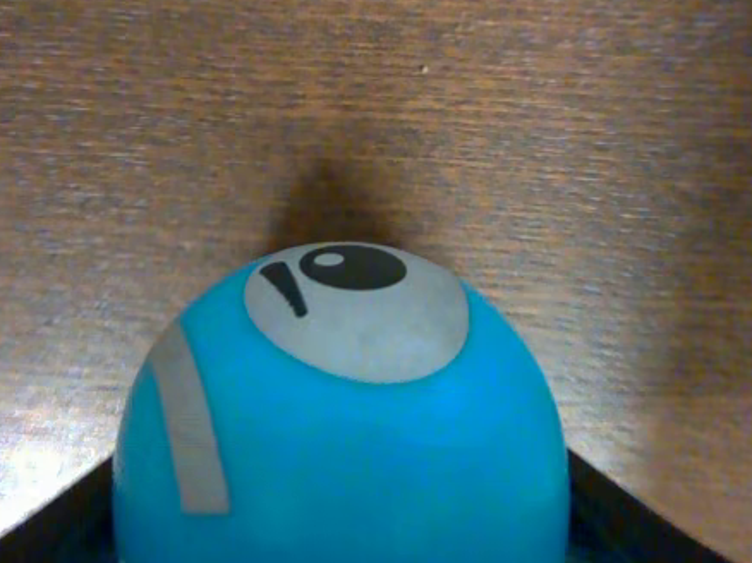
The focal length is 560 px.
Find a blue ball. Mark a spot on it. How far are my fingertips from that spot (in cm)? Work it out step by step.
Where the fingertips would meet: at (341, 454), depth ≈ 9.5 cm
Blue ball: at (342, 429), depth ≈ 6.0 cm
Forward = object depth − fingertip depth = 6.0 − 9.5 = -3.5 cm
Right of the fingertips ≈ 0.0 cm
Down from the fingertips ≈ -1.5 cm
Total distance = √(forward² + right² + down²) = √((-3.5)² + 0.0² + (-1.5)²) = 3.8 cm
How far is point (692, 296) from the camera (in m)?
0.10
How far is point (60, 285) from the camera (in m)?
0.10
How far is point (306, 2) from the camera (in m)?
0.09
